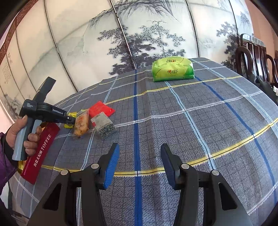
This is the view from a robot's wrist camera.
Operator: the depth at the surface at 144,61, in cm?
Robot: About 62.5cm.
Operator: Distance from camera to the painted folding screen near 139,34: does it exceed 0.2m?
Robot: Yep.
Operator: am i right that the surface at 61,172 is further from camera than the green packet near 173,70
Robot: Nope.
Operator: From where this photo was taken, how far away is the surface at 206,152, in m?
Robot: About 0.125m.
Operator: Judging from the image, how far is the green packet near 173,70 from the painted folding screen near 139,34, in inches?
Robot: About 17.1in.
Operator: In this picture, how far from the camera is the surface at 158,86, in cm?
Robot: About 30.8cm.
